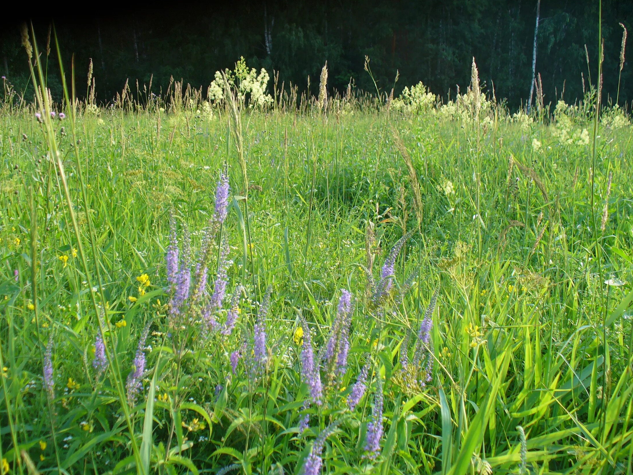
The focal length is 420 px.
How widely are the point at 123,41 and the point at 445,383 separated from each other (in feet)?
90.6

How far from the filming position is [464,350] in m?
1.27

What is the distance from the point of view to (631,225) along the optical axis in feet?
7.77

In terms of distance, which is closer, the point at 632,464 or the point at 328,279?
the point at 632,464

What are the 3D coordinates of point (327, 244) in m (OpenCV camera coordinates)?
(0.06, 0.04, 2.23)

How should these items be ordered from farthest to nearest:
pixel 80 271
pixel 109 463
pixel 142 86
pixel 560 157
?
pixel 142 86
pixel 560 157
pixel 80 271
pixel 109 463

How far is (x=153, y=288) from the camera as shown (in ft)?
5.30

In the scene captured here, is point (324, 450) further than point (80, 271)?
No

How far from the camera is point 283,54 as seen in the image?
20437 mm

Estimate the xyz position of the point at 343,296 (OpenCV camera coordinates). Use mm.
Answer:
(59, 133, 953)

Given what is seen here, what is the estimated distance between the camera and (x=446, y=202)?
3032 millimetres

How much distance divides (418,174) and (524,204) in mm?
846

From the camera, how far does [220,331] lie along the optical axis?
3.90 ft

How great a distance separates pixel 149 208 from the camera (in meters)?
2.30

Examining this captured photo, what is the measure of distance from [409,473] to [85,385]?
79 centimetres

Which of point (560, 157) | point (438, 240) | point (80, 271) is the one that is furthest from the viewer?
point (560, 157)

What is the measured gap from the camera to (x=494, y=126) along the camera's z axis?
2087 millimetres

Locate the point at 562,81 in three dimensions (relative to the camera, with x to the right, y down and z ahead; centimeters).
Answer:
(1228, -778, 2138)

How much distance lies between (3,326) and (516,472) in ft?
4.96

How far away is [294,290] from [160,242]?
676mm

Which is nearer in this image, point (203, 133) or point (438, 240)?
point (438, 240)

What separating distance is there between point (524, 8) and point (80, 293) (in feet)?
97.0

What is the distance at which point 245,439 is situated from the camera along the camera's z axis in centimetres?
105
